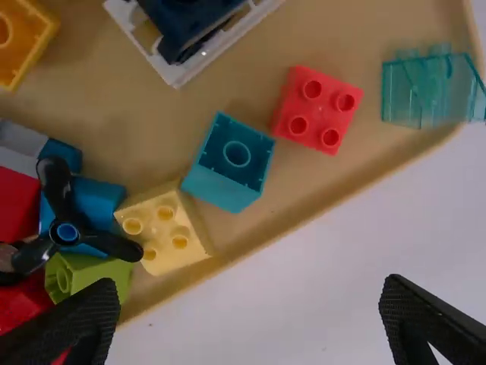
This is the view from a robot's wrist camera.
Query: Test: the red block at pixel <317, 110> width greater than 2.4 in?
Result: No
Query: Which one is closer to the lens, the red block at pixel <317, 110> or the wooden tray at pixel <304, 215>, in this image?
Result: red block
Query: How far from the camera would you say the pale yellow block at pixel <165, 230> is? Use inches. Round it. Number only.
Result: 6
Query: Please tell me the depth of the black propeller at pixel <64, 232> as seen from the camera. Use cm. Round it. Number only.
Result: 13
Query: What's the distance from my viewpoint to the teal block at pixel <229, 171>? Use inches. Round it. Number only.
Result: 5
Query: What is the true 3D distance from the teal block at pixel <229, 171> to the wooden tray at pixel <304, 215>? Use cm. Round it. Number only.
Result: 5
